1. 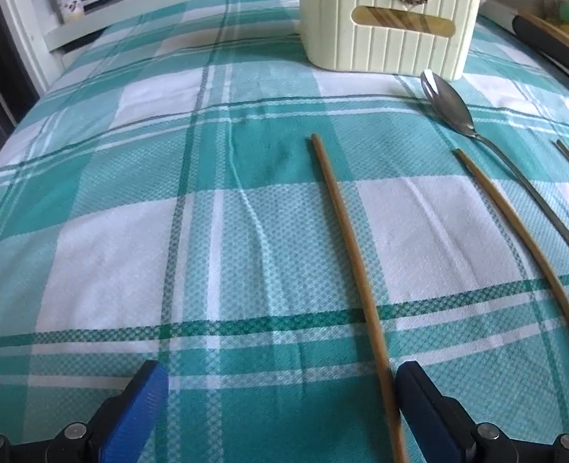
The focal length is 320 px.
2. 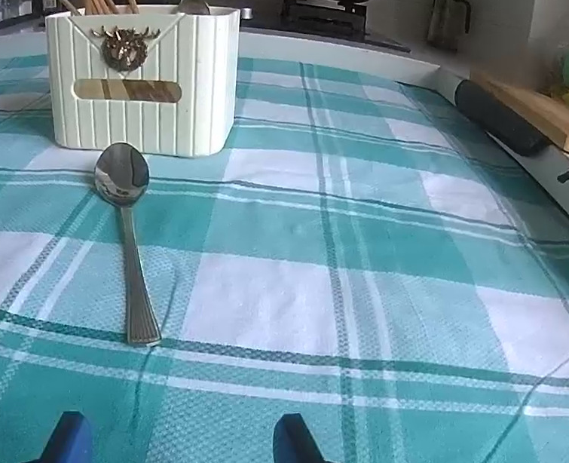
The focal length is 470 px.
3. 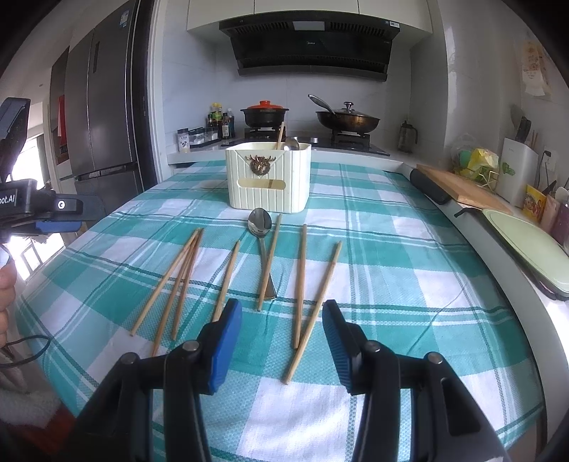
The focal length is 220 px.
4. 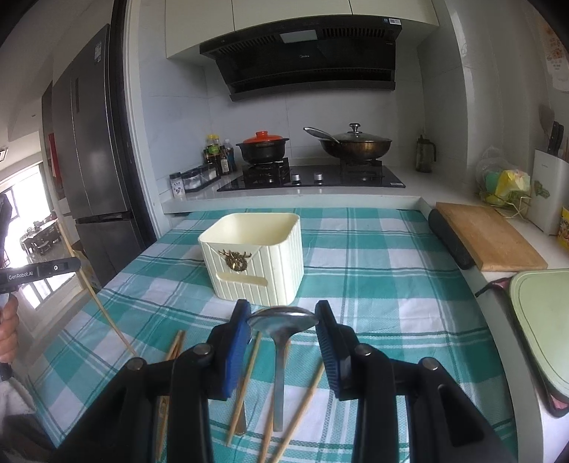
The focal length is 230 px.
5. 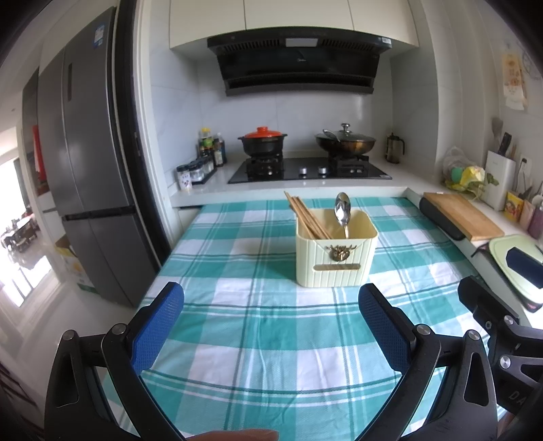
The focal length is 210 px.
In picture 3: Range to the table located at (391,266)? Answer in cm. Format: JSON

{"estimate_cm": 28.7}

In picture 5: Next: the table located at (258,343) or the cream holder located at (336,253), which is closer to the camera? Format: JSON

{"estimate": "table"}

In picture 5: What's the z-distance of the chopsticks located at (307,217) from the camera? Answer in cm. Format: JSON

{"estimate_cm": 46.7}

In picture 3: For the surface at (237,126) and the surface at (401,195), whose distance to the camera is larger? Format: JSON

{"estimate": "surface at (237,126)"}

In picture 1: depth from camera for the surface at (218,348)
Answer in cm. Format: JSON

{"estimate_cm": 12.1}

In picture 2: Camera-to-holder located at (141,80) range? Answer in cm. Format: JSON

{"estimate_cm": 36.1}

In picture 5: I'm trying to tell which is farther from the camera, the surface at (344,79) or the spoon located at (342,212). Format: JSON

{"estimate": "surface at (344,79)"}

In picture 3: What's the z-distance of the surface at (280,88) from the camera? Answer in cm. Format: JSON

{"estimate_cm": 111.3}

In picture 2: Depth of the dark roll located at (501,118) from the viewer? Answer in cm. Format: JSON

{"estimate_cm": 55.5}

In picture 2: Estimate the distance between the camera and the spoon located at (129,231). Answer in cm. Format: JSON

{"estimate_cm": 28.1}

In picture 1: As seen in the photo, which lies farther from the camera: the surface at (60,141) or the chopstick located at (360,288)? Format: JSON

{"estimate": "surface at (60,141)"}

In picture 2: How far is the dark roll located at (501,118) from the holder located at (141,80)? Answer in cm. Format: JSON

{"estimate_cm": 45.0}

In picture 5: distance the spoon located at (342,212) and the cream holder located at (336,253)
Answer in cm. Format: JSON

{"estimate_cm": 11.3}

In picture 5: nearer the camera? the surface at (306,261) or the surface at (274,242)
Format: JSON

{"estimate": "surface at (306,261)"}

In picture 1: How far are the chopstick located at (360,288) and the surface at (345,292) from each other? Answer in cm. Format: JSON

{"estimate_cm": 0.7}

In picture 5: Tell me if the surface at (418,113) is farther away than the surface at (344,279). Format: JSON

{"estimate": true}

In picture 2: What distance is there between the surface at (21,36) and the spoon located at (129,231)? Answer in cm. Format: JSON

{"estimate_cm": 70.9}

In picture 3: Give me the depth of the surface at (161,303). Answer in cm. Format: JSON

{"estimate_cm": 23.0}

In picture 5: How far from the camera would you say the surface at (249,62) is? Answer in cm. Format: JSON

{"estimate_cm": 87.3}

